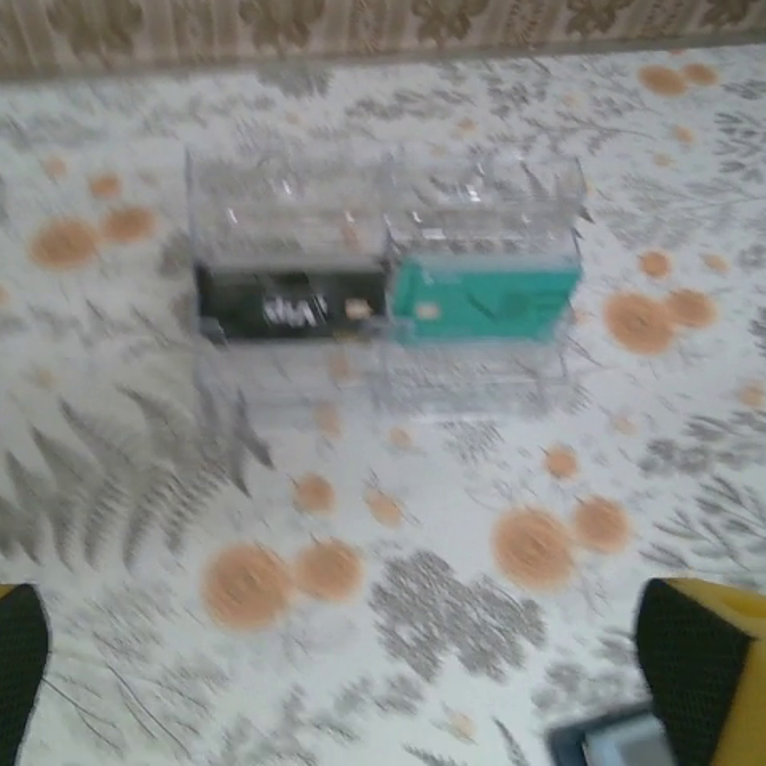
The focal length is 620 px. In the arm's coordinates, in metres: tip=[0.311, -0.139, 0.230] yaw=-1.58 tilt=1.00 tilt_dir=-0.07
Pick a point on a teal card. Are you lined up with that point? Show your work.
Teal card: pixel (481, 300)
Spot straight below the gripper: (292, 706)
Offset right in the image ~ 0.091 m
Offset up in the image ~ 0.182 m
Image right, in the arm's axes = (cos(yaw), sin(yaw)) = (cos(-1.58), sin(-1.58)) = (-0.009, -1.000)
Image up, in the arm's axes = (-sin(yaw), cos(yaw)) = (1.000, -0.009)
Move = offset right * image right + offset up * image up = 0.091 * (-0.009, -1.000) + 0.182 * (1.000, -0.009) = (0.181, -0.093) m
Target = tip + move = (0.311, -0.139) + (0.181, -0.093) = (0.492, -0.232) m
Distance to move = sqrt(0.181**2 + (-0.093)**2) = 0.203 m
Lined up (within 0.02 m)? 0.203 >= 0.02, so no
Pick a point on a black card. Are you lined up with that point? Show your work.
Black card: pixel (289, 304)
Spot straight below the gripper: (292, 706)
Offset right in the image ~ -0.007 m
Offset up in the image ~ 0.176 m
Image right, in the arm's axes = (cos(yaw), sin(yaw)) = (cos(-1.58), sin(-1.58)) = (-0.009, -1.000)
Image up, in the arm's axes = (-sin(yaw), cos(yaw)) = (1.000, -0.009)
Move = offset right * image right + offset up * image up = -0.007 * (-0.009, -1.000) + 0.176 * (1.000, -0.009) = (0.176, 0.005) m
Target = tip + move = (0.311, -0.139) + (0.176, 0.005) = (0.487, -0.134) m
Distance to move = sqrt(0.176**2 + 0.005**2) = 0.176 m
Lined up (within 0.02 m)? 0.176 >= 0.02, so no
